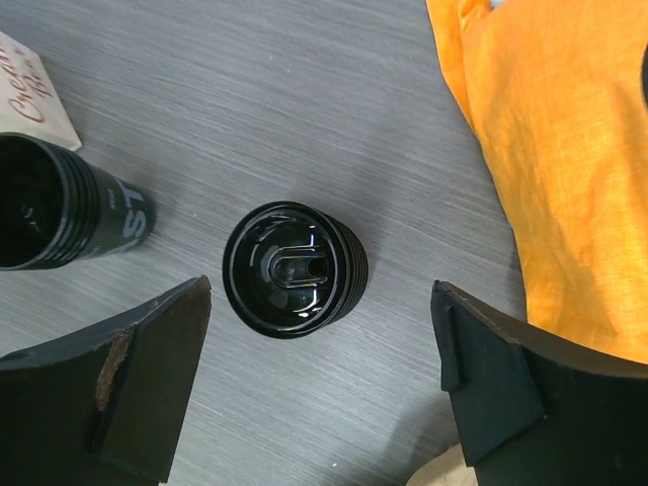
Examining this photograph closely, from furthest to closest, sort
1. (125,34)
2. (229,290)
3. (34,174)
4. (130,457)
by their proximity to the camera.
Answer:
(125,34), (34,174), (229,290), (130,457)

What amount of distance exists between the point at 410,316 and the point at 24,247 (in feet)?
0.98

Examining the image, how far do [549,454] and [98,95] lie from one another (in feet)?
1.46

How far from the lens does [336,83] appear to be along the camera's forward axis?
0.35 m

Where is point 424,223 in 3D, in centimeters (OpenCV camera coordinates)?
(8.3, -1.6, 33.4)

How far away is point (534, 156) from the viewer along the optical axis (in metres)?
0.24

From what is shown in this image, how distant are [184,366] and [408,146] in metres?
0.27

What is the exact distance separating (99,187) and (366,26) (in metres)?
0.26

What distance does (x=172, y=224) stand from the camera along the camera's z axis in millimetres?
366

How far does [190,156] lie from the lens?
0.37 m

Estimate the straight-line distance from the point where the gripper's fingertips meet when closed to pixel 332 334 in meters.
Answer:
0.20

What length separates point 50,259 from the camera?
256 millimetres

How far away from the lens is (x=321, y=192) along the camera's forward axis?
1.140 ft

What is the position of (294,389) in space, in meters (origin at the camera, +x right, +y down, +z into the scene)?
(-0.027, 0.128, 0.344)

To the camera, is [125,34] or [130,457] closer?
[130,457]

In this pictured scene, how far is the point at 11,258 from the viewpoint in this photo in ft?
0.88

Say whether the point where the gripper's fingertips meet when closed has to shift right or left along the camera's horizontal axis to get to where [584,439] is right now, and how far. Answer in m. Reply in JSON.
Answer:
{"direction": "right", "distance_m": 0.045}

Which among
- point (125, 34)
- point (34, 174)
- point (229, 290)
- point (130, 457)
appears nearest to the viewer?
point (130, 457)

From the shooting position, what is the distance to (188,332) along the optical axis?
5.05 inches

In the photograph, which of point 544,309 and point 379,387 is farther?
point 379,387

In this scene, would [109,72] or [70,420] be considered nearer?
[70,420]

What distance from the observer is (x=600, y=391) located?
0.06m

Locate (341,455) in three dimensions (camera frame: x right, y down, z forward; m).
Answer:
(0.014, 0.182, 0.337)

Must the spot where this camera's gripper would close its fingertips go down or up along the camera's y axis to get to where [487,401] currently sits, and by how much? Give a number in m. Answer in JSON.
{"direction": "down", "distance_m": 0.022}

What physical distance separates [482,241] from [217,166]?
0.24m

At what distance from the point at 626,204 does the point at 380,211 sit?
0.571 ft

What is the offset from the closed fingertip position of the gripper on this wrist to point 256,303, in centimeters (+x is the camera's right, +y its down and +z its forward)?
(-4.5, 2.4, 12.6)
